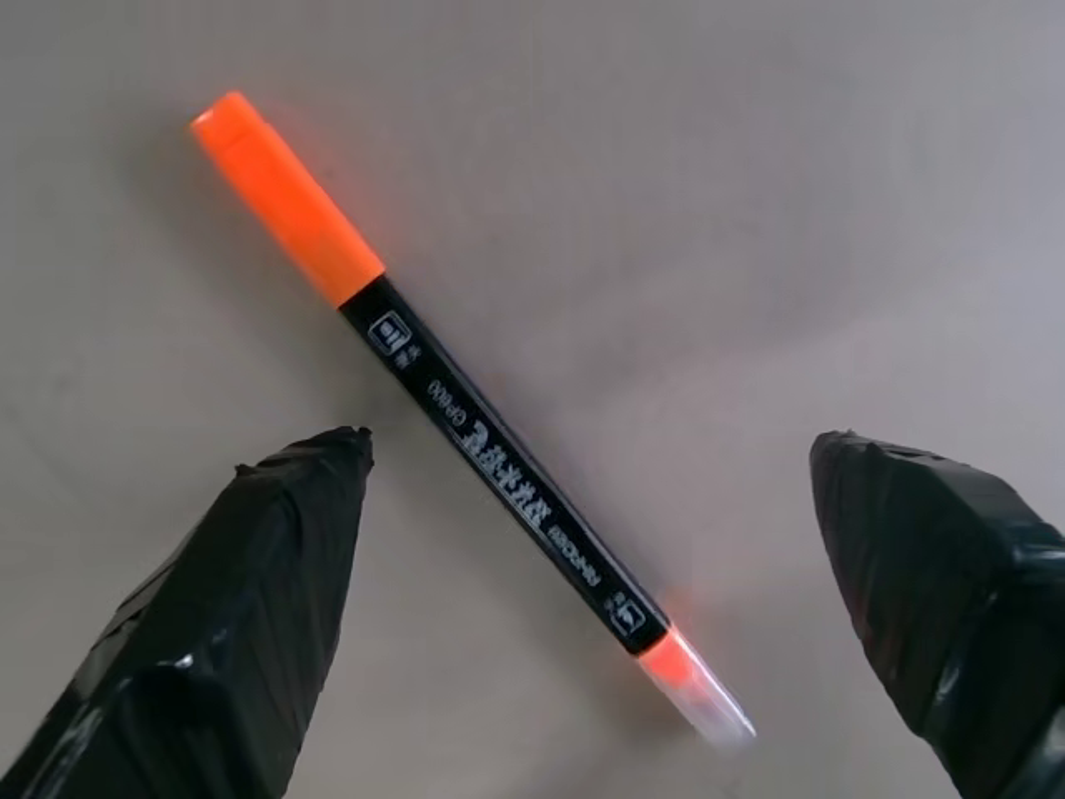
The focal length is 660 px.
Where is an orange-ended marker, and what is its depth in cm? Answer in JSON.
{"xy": [468, 433], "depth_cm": 10.9}
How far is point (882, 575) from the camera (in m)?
0.079
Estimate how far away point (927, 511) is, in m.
0.072
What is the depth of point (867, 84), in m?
0.113
